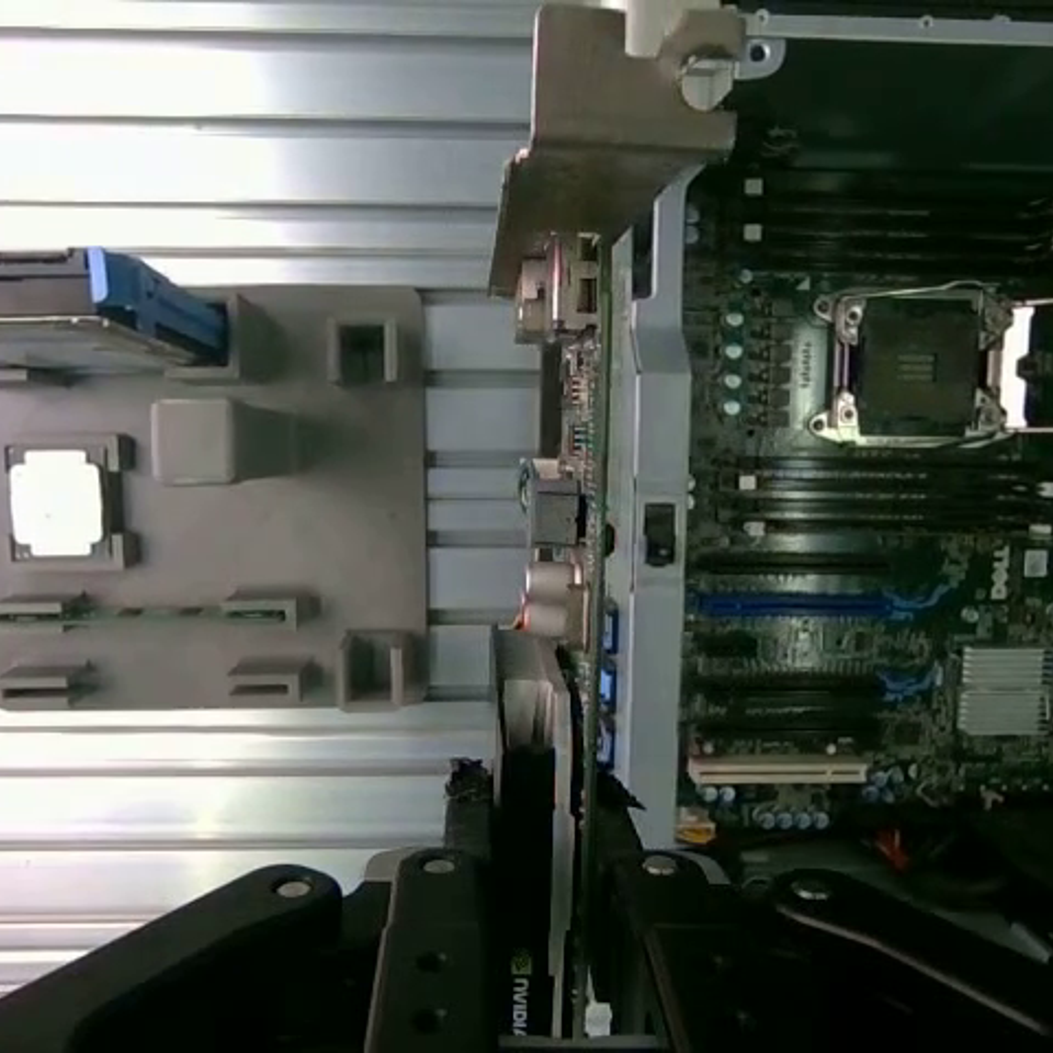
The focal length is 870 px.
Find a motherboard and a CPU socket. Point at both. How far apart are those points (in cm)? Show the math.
Motherboard: at (942, 514), depth ≈ 42.1 cm
CPU socket: at (918, 352), depth ≈ 41.2 cm
Gap across the image ≈ 7.9 cm
Depth gap = 42.1 - 41.2 = 0.9 cm
Straight-line distance = √(gap across the image² + depth gap²) = √(7.9² + 0.9²) = 8.0 cm
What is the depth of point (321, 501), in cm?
42.7
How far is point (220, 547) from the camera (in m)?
0.43
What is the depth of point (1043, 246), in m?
0.41
